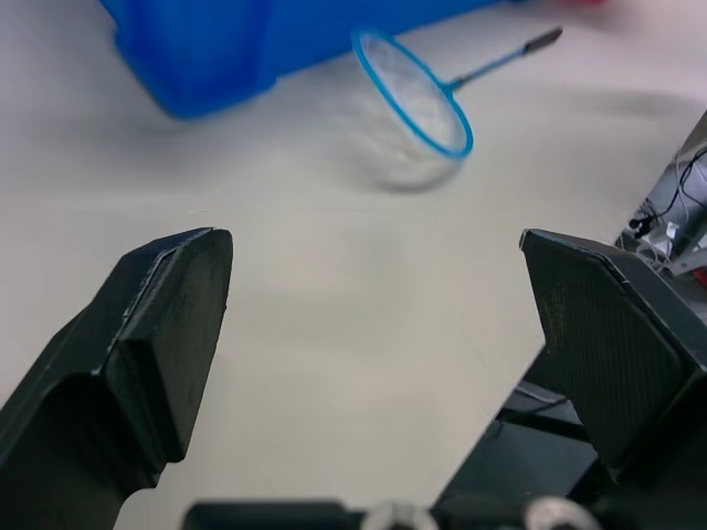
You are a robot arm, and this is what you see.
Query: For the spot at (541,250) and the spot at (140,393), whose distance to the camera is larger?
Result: Of the spot at (541,250) and the spot at (140,393), the more distant from the viewpoint is the spot at (541,250).
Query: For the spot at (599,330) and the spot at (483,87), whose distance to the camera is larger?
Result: Of the spot at (599,330) and the spot at (483,87), the more distant from the viewpoint is the spot at (483,87).
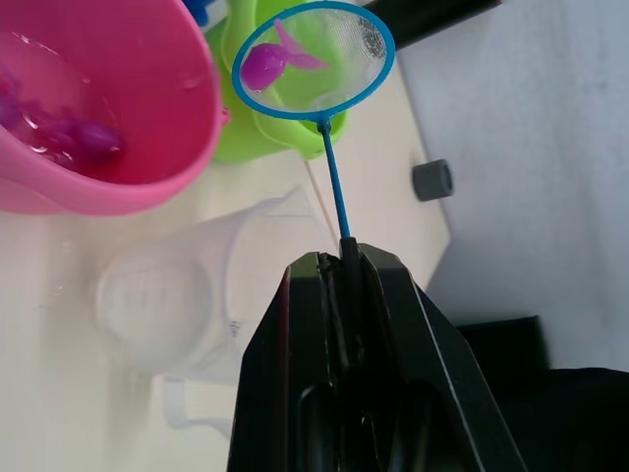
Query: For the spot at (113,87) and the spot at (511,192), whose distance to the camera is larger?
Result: Of the spot at (113,87) and the spot at (511,192), the more distant from the viewpoint is the spot at (511,192).
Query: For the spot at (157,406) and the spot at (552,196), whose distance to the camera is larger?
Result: Of the spot at (157,406) and the spot at (552,196), the more distant from the viewpoint is the spot at (552,196).
